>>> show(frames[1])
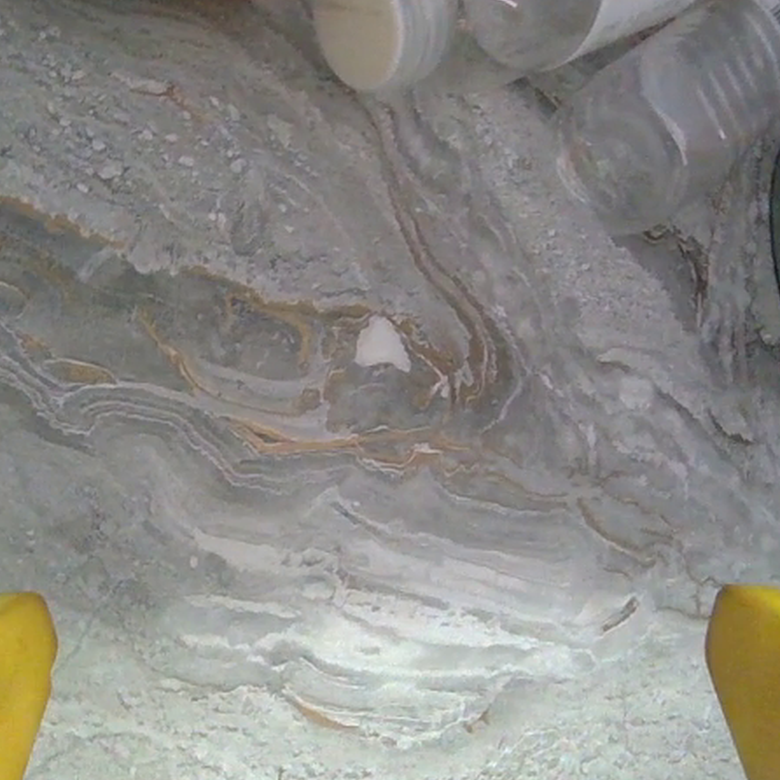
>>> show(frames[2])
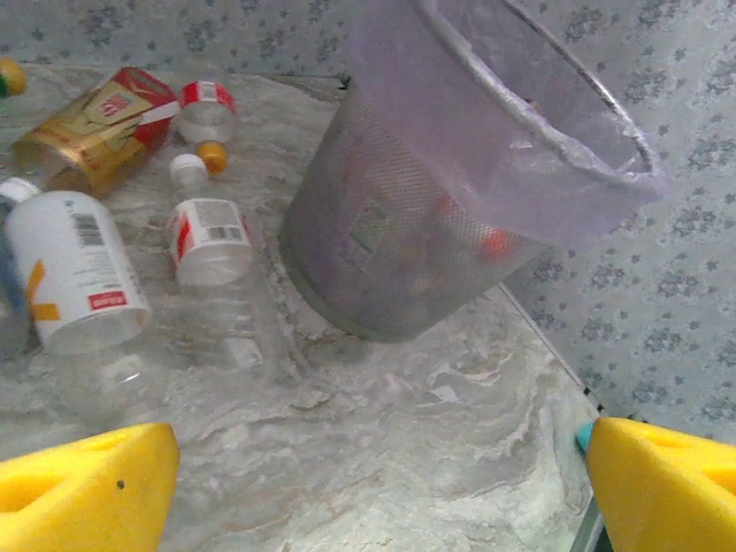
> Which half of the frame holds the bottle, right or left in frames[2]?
Left.
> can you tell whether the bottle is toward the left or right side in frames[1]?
Right.
